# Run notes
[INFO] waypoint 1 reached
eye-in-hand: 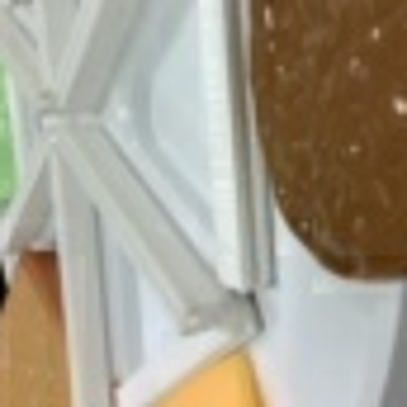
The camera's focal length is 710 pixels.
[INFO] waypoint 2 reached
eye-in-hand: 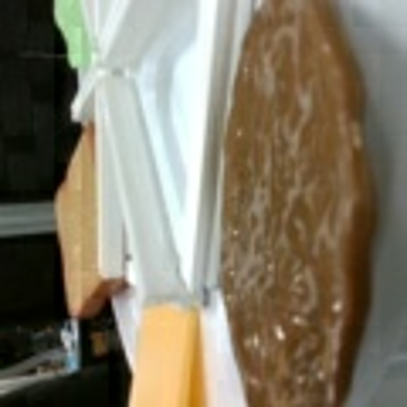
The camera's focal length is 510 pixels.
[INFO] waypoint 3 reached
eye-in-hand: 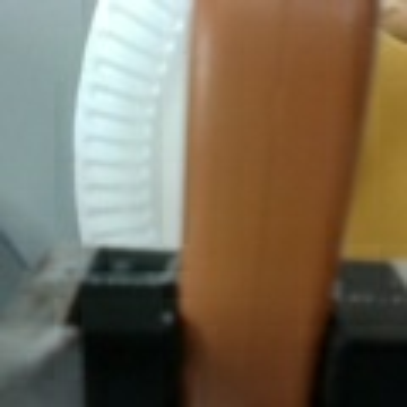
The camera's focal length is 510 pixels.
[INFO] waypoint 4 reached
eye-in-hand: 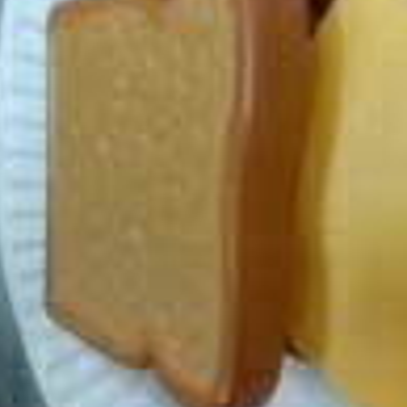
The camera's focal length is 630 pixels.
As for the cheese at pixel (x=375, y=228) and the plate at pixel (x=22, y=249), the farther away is the plate.
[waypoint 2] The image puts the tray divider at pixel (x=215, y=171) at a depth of 4.8 inches.
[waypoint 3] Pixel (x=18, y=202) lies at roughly 9.5 inches from the camera.
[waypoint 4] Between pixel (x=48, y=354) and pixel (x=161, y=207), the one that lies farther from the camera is pixel (x=48, y=354).
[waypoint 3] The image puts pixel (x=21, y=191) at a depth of 9.4 inches.
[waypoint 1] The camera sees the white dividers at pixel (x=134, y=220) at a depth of 6.7 inches.
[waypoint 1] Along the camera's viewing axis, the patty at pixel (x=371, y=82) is 4.0 inches out.
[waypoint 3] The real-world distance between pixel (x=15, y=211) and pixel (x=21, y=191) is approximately 0.5 inches.
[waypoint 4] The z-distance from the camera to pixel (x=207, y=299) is 4.4 inches.
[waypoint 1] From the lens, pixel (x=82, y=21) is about 7.0 inches away.
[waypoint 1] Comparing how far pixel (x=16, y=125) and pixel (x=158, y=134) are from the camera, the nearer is pixel (x=158, y=134).
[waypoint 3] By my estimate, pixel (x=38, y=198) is 9.3 inches from the camera.
